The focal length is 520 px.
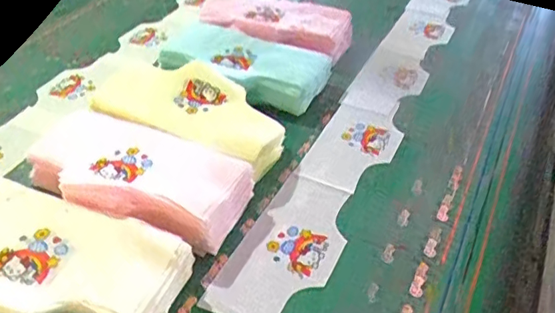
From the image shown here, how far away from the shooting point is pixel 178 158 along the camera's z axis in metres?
0.758

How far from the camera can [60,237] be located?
0.658 metres

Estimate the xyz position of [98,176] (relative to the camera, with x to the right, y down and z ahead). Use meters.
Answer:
(-0.254, 0.028, 0.731)

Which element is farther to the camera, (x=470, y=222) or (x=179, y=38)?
(x=179, y=38)

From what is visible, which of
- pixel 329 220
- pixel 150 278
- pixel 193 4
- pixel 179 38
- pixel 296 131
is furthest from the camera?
pixel 193 4

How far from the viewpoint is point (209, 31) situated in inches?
40.72

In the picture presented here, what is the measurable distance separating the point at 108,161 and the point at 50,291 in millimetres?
221

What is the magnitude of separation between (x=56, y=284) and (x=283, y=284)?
0.283 meters

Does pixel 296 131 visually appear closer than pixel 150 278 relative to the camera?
No

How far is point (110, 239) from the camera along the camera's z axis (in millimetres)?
653

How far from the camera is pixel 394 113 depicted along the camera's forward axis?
3.309 feet

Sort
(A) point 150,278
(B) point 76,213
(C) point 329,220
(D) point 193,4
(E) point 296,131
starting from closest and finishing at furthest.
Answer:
1. (A) point 150,278
2. (B) point 76,213
3. (C) point 329,220
4. (E) point 296,131
5. (D) point 193,4

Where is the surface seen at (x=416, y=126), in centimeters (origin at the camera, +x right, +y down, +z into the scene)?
(27.6, -5.9, 102.5)

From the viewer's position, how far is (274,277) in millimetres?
705

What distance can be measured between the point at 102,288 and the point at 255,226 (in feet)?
0.806

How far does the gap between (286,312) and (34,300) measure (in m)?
0.300

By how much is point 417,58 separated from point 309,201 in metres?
0.487

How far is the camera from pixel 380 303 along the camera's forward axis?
0.671 m

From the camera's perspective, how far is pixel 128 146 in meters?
0.791

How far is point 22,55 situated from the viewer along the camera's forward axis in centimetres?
111.4

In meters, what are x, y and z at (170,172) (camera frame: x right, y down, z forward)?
(-0.154, 0.022, 0.743)

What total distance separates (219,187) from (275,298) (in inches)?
6.74

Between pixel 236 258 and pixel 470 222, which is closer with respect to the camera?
pixel 236 258
